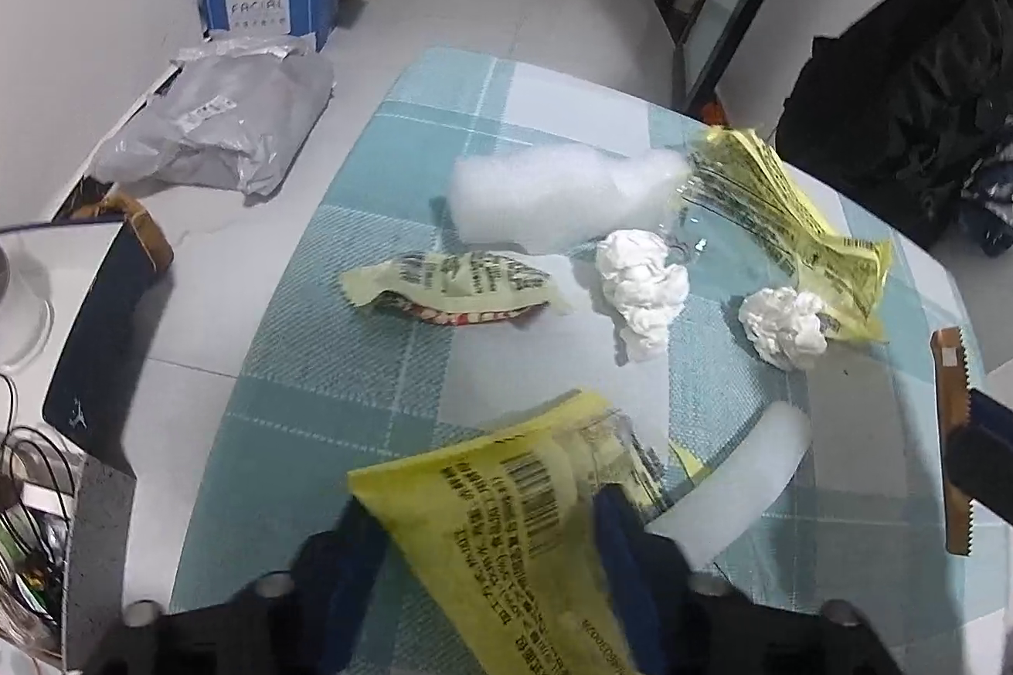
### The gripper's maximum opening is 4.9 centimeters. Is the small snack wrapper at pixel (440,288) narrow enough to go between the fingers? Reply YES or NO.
YES

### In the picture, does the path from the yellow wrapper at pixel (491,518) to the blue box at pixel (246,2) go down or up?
up

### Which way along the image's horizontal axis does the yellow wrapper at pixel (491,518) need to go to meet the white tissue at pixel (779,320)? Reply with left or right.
right

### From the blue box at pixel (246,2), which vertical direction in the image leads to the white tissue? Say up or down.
down

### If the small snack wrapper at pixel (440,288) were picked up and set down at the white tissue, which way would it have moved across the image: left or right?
right

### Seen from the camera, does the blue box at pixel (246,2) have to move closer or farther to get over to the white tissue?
closer

